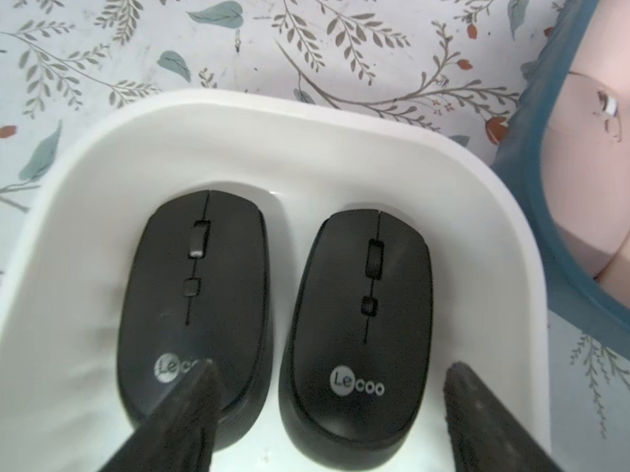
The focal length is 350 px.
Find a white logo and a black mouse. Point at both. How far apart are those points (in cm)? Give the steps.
White logo: pixel (343, 382), depth: about 13.7 cm
Black mouse: pixel (361, 330), depth: about 14.4 cm
Gap in the image plane: about 1.8 cm
Depth gap = 14.4 - 13.7 = 0.7 cm
Distance = sqrt(gap in the image plane^2 + depth gap^2) = sqrt(1.8^2 + 0.7^2) = 1.9 cm
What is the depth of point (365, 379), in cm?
13.8
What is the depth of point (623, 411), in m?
0.172
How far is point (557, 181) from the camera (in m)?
0.165
